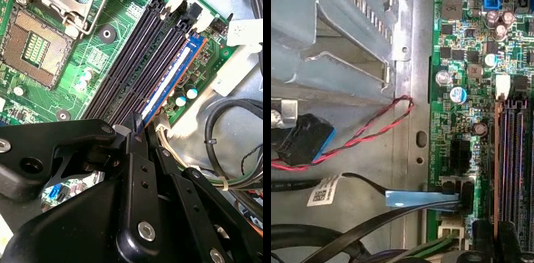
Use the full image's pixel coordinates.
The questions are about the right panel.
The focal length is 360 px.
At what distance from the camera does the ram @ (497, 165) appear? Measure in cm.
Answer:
17.3 cm
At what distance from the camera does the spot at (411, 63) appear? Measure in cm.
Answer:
19.7 cm
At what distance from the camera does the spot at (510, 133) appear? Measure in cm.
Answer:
17.3 cm
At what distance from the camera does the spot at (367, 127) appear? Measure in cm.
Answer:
20.0 cm
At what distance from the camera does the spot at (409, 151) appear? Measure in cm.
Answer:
19.7 cm
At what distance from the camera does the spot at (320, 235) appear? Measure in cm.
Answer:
17.6 cm
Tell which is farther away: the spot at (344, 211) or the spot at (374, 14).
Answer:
The spot at (344, 211)
